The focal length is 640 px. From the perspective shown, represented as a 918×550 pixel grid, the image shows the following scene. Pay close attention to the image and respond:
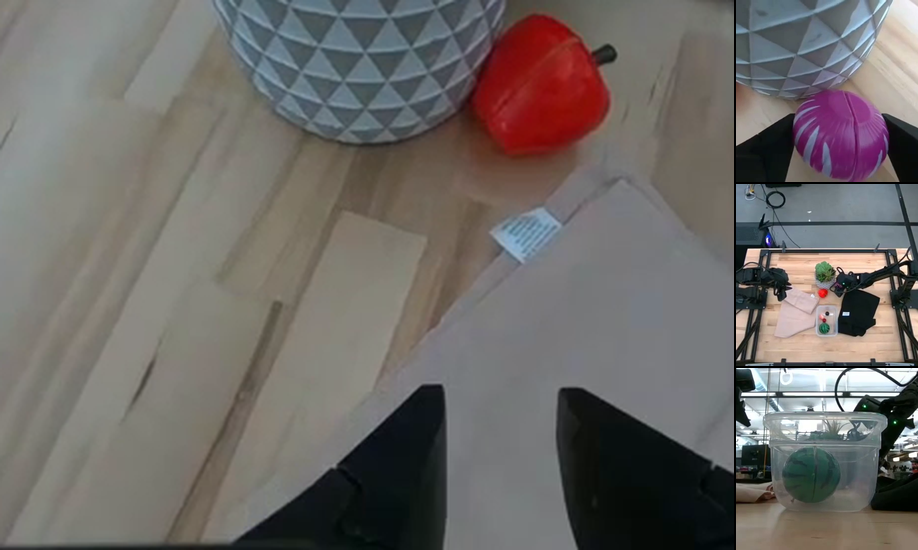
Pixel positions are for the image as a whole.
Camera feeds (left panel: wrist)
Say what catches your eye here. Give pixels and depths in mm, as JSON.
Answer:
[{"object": "tan cloth", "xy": [678, 384], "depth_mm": 258}]

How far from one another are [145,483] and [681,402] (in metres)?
0.224

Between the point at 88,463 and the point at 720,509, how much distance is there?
260mm

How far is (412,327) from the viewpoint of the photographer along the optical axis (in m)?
0.281

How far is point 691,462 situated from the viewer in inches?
2.79

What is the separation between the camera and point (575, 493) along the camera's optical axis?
90 millimetres

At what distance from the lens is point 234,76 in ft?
1.089

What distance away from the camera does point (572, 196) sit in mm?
286

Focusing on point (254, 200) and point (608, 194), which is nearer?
point (608, 194)

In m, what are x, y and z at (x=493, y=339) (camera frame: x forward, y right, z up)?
(0.270, 0.055, -0.028)

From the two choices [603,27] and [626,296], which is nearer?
[626,296]

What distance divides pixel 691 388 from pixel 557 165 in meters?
0.123

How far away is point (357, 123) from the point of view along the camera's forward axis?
11.60 inches

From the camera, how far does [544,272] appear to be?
277mm

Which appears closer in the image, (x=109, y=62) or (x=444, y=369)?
(x=444, y=369)

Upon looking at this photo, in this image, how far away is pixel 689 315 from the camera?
26.4 cm

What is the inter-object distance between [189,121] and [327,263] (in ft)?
0.328

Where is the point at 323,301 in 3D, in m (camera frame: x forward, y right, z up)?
(0.288, -0.018, -0.012)
